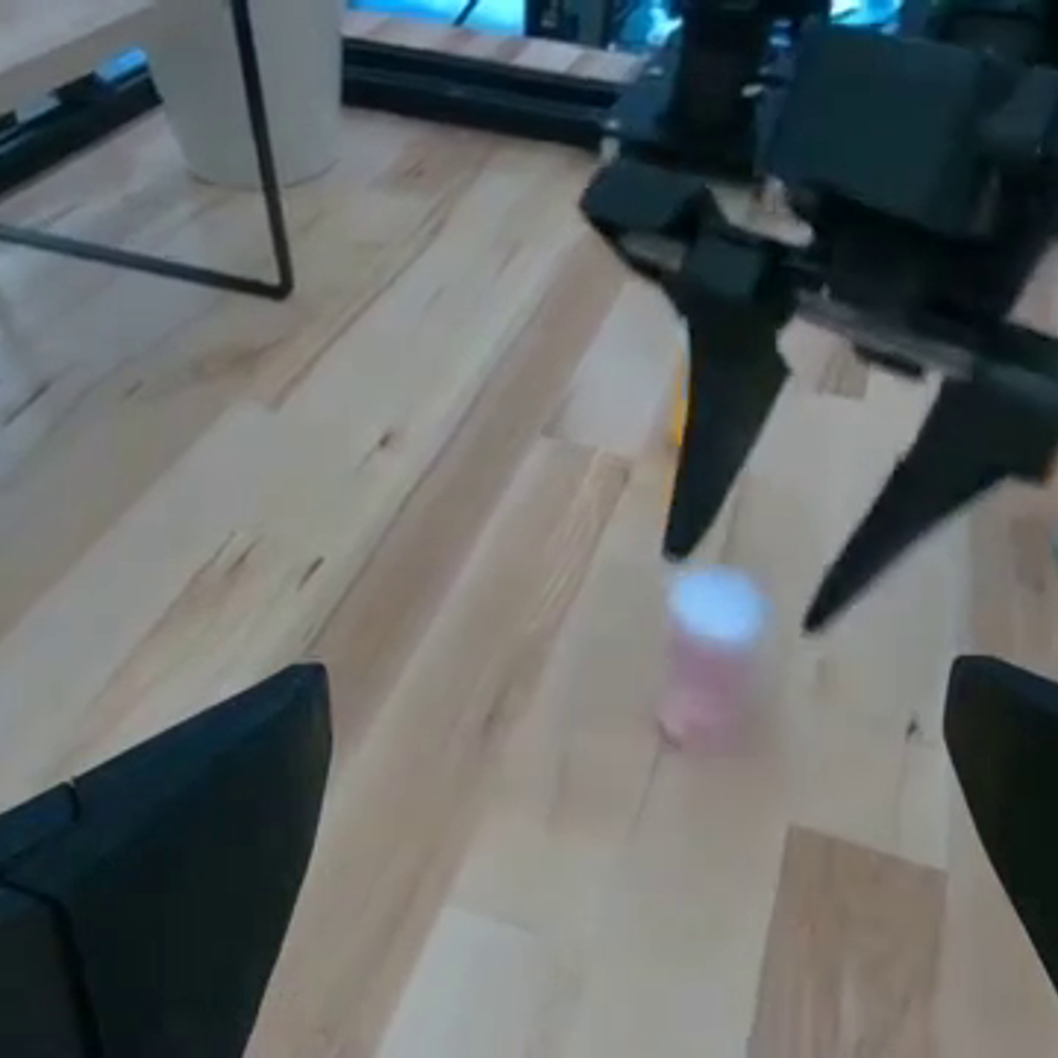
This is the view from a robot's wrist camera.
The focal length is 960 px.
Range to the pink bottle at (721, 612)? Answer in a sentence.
In this image, the depth of the pink bottle at (721, 612) is roughly 10.5 inches.
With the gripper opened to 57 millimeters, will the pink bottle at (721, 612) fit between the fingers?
Yes
